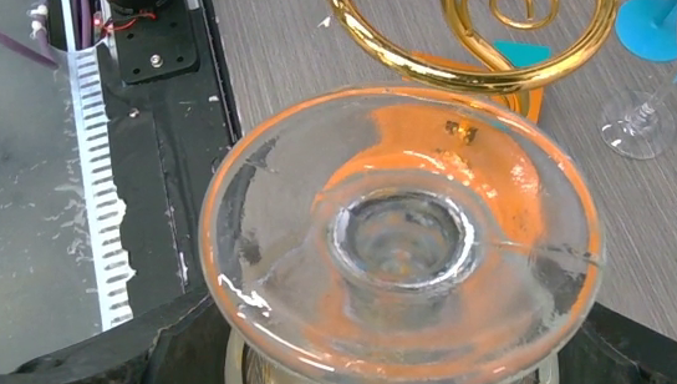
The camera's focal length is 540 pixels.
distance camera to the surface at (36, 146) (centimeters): 50
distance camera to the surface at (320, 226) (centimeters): 8
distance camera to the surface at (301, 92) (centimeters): 49
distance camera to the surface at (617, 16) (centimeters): 48
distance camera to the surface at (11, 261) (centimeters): 47
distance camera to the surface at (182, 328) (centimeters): 10
